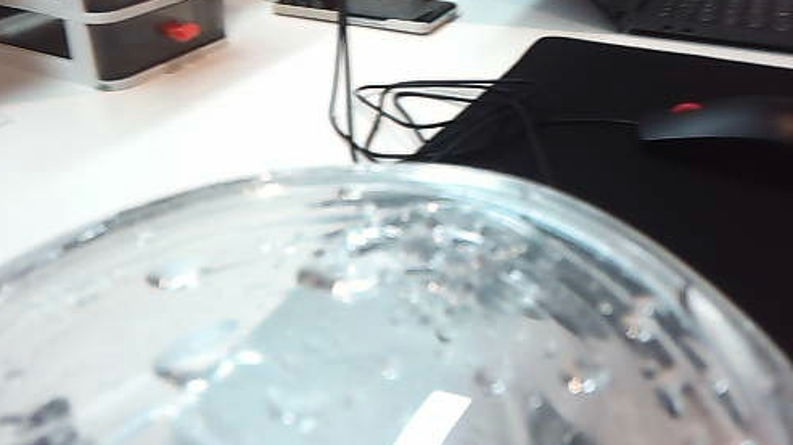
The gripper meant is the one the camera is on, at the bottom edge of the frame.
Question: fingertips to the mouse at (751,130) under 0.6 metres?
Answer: yes

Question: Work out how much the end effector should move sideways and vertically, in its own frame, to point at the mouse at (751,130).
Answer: right by 0.206 metres, down by 0.104 metres

